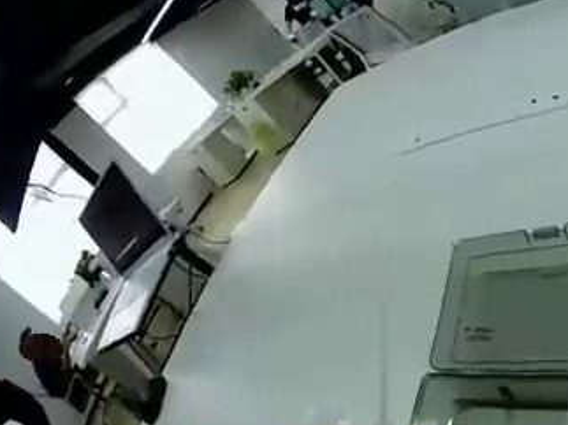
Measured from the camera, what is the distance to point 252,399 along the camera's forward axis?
42.4 centimetres

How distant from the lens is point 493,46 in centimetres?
65.5

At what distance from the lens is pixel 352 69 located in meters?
3.98

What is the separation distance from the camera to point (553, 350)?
7.00 inches

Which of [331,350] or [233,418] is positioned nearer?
[331,350]

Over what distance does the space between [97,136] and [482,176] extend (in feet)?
15.84

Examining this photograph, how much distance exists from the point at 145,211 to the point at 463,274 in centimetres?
73.8

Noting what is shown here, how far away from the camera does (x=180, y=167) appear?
4790 millimetres

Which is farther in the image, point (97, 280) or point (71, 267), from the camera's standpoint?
point (71, 267)

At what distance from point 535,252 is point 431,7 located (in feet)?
7.15

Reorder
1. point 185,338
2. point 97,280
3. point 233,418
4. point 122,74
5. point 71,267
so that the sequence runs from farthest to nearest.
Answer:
point 122,74 → point 71,267 → point 97,280 → point 185,338 → point 233,418

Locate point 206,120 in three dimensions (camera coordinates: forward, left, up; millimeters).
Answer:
(5076, 1124, 1314)

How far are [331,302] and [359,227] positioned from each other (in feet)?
0.41

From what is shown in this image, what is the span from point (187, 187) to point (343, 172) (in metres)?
4.36

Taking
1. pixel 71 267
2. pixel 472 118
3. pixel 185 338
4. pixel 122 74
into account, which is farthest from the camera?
pixel 122 74

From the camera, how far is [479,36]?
0.76m

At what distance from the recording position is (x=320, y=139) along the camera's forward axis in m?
0.94

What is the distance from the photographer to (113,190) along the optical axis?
0.85 m

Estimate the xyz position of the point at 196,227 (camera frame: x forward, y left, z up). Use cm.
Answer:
(460.2, 111.4, -15.7)

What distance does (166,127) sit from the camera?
4.78m

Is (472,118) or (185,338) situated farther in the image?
(185,338)

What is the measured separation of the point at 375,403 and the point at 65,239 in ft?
13.79

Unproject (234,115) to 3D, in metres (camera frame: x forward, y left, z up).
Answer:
(4.158, 0.595, 1.124)
